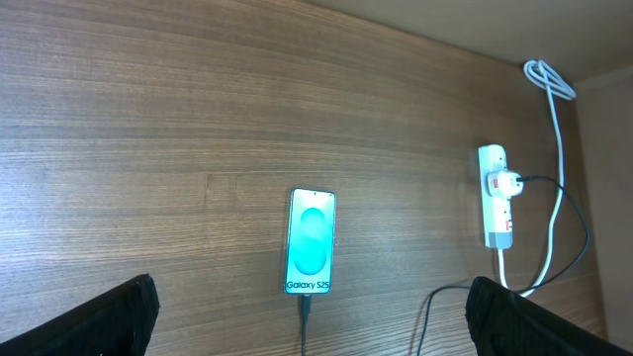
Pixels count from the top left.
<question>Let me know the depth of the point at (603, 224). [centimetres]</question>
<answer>It's roughly 80.6 cm from the lens.</answer>
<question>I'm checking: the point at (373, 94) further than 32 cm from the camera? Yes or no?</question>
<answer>yes</answer>
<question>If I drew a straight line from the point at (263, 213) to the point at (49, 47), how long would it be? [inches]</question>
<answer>They're about 12.1 in apart.</answer>
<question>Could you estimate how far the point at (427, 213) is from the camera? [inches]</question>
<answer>Somewhere near 22.4 in.</answer>
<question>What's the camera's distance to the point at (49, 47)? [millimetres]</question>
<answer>Looks like 352 mm.</answer>
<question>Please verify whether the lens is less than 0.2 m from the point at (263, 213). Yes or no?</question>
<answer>no</answer>
